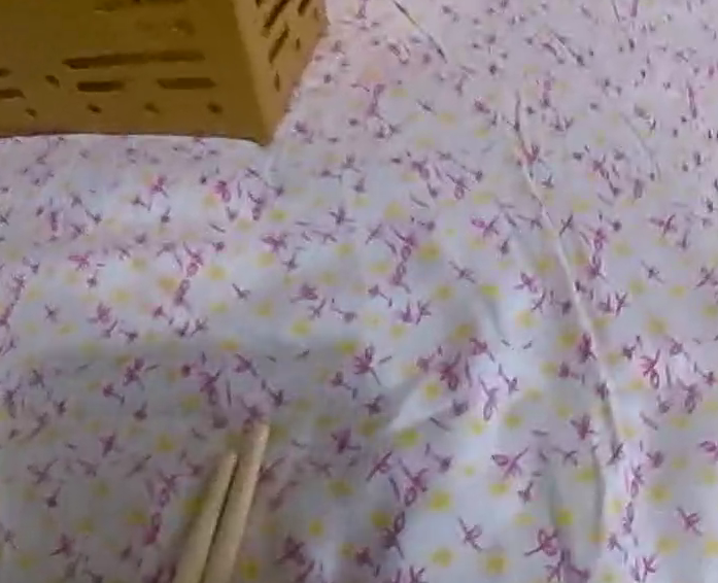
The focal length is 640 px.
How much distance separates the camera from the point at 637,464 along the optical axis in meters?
0.132

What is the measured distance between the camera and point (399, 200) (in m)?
0.177

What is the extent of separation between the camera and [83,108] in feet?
0.651

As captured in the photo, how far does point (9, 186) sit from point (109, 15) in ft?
0.243

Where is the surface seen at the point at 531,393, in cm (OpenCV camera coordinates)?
(4.0, 2.2, 14.3)

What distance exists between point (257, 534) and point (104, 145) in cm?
14.2

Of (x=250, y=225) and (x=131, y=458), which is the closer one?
(x=131, y=458)

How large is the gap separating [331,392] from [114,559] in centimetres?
6.4

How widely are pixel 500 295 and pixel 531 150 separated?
55 millimetres

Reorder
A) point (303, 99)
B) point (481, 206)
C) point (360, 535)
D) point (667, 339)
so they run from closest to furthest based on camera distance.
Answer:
point (360, 535) → point (667, 339) → point (481, 206) → point (303, 99)

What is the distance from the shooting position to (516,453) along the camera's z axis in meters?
0.136

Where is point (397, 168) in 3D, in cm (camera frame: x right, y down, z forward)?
(1.1, -3.6, 18.4)

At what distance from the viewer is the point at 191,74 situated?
179mm

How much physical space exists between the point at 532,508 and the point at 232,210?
0.113m

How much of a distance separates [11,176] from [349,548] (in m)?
0.171

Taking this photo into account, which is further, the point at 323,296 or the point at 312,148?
the point at 312,148

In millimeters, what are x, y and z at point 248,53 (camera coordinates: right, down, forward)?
(-29, -69, 170)

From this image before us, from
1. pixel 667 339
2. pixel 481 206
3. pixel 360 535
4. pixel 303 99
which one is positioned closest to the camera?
pixel 360 535

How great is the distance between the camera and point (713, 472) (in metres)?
0.129

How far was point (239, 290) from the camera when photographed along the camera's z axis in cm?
16.4

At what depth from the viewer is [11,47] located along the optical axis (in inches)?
6.96

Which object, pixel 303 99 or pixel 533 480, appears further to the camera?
pixel 303 99

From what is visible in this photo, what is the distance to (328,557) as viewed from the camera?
0.125 m
